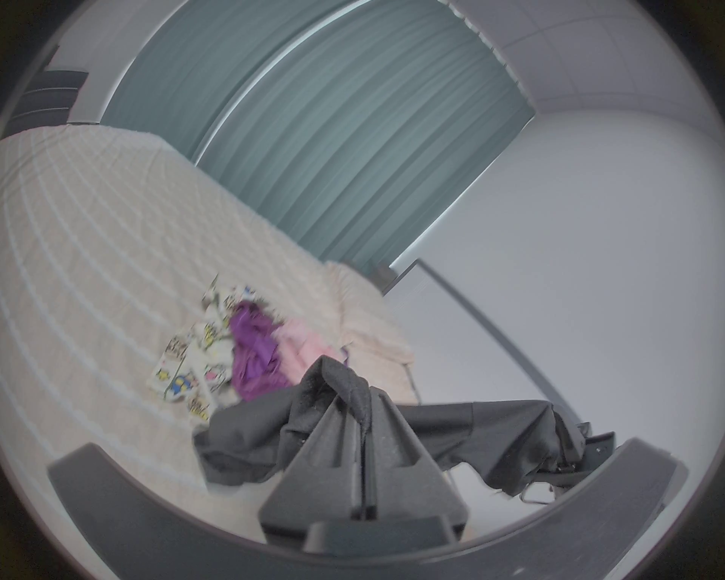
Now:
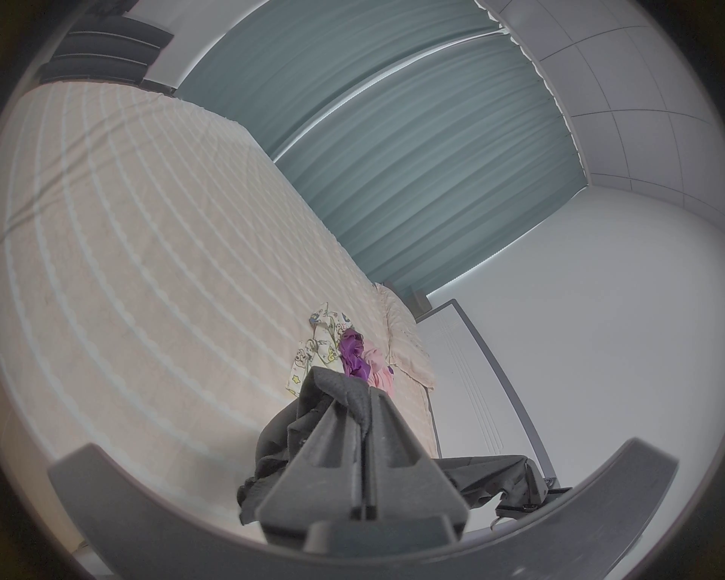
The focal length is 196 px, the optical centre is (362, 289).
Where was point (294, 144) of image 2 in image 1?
[213, 138]
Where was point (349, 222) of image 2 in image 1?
[287, 203]
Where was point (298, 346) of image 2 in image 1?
[175, 332]
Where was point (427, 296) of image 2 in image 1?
[391, 265]
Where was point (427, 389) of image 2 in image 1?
[406, 365]
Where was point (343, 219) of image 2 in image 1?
[281, 202]
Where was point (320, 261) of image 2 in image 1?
[237, 241]
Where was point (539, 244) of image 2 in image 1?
[498, 181]
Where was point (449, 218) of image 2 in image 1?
[394, 174]
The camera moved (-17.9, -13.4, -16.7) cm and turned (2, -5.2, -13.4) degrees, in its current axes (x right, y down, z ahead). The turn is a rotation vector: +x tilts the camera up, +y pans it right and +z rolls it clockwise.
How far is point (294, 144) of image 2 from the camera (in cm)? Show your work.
Match in image 1: (213, 138)
Lens distortion: too large to triangulate
Depth ~ 128.4 cm
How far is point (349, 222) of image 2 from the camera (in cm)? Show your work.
Match in image 1: (287, 203)
Lens distortion: too large to triangulate
Depth ~ 157.2 cm
